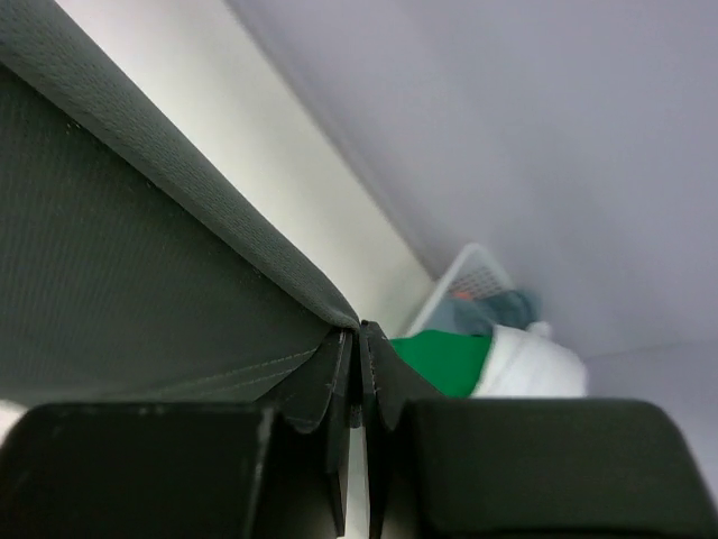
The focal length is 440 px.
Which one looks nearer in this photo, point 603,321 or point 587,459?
point 587,459

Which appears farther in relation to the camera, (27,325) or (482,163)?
(482,163)

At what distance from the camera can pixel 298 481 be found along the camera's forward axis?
0.164 ft

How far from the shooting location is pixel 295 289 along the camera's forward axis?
5.25 inches

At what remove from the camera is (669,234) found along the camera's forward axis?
1.725ft

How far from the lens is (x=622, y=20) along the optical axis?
0.436 m

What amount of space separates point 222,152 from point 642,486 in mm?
606

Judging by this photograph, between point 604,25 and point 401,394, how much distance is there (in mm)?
515

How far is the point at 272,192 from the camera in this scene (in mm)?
607

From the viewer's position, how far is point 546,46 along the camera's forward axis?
484 mm

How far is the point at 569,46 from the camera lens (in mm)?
473

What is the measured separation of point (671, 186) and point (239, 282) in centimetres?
53.9

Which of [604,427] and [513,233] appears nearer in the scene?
[604,427]

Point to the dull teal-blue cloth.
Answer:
[494,309]

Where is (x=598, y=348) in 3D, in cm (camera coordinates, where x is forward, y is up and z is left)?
(67.7, -12.5, -37.6)

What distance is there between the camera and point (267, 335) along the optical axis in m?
0.155

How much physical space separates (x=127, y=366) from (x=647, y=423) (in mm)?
174

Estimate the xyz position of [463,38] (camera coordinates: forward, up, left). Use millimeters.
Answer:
(527, 275, -131)
